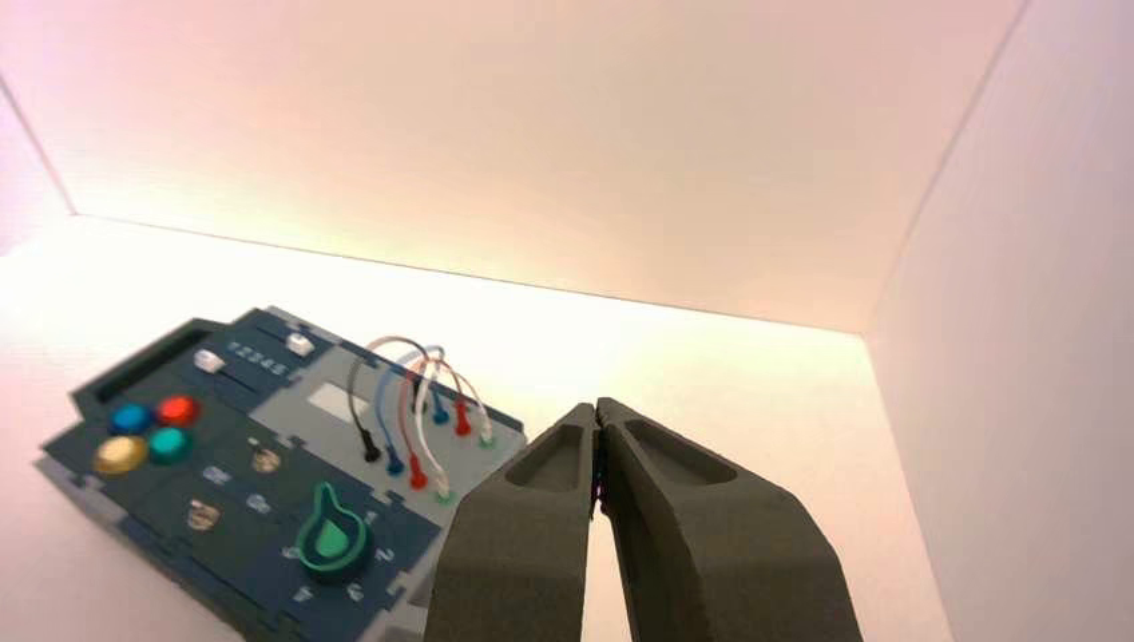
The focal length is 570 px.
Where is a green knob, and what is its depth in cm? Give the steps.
Position in the image: (332, 541)
Edge pixels: (309, 517), (358, 572)
Apparent size = √((358 − 309)² + (572 − 517)²) = 74 px
Real size ≈ 4.9 cm
Depth = focal length × real size ÷ apparent size = 570 × 4.9 ÷ 74 = 37.7 cm
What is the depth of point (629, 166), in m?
0.625
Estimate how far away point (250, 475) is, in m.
0.421
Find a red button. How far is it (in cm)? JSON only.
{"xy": [178, 408], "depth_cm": 45.4}
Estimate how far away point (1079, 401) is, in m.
0.361
